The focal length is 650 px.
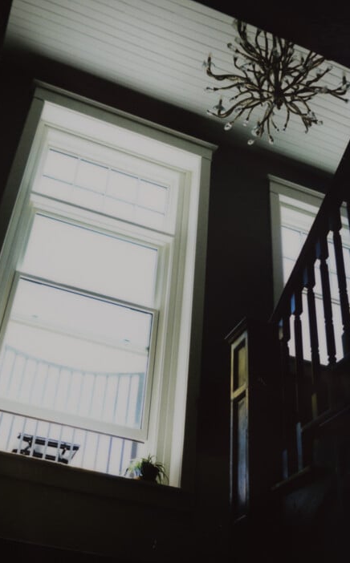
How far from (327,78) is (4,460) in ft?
12.6

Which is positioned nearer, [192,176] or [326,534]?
[326,534]

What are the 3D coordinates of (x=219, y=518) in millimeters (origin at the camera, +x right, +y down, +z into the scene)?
(268, 1425, 3874)

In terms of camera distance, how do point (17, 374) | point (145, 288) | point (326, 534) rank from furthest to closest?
point (145, 288) > point (17, 374) > point (326, 534)

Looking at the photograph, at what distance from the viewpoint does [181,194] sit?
5390mm

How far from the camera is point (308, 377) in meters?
3.04

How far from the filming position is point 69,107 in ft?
16.8

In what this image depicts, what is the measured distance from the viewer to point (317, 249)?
9.67 feet

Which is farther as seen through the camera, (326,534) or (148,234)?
(148,234)

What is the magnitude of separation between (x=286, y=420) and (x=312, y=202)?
3.27 meters

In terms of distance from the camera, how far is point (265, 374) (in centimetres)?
316

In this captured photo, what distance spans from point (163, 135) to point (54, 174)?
966 mm

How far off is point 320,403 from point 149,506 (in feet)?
5.22

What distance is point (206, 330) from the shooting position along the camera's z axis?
456 centimetres

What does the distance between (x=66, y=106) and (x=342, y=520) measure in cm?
391

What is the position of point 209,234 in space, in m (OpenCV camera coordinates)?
(0.27, -0.37, 5.07)

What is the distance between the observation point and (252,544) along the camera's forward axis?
2.69 m

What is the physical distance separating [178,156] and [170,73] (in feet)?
2.21

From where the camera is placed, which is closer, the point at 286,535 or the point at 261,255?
the point at 286,535

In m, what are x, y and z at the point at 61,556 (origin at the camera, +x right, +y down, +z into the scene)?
(-0.44, 1.06, 2.48)

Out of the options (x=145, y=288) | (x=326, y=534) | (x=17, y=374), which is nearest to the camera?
(x=326, y=534)

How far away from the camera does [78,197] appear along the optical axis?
5024mm

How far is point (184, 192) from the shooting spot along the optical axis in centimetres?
541
